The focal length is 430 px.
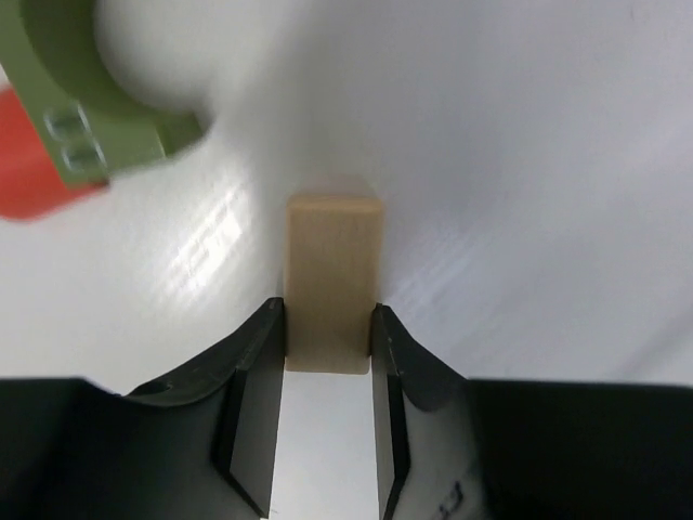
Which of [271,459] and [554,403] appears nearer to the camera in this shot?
[554,403]

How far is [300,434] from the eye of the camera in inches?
7.11

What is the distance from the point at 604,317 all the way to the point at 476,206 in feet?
0.237

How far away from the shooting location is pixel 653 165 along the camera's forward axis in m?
0.140

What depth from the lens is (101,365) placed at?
0.162 metres

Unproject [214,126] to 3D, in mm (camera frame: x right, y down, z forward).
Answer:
(-40, -42, 129)

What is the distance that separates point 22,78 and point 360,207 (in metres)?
0.088

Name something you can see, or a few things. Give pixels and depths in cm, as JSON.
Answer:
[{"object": "dark green arched block", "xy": [76, 88], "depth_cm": 10.1}, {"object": "red block", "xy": [33, 179], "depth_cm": 11.8}, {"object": "pale tan wooden block", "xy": [332, 261], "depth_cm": 13.4}]

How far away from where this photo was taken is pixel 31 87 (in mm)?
96

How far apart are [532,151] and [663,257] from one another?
68 millimetres

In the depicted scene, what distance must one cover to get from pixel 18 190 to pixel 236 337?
0.077 m

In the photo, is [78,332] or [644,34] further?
[78,332]

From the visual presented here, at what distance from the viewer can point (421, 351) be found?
99 millimetres

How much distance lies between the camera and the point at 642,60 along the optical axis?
12.7 centimetres

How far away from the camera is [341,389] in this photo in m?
0.172

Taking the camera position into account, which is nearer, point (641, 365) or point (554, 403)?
point (554, 403)

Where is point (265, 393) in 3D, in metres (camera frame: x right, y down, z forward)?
(-0.021, 0.034, 0.111)

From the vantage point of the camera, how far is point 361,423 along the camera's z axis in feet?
0.589
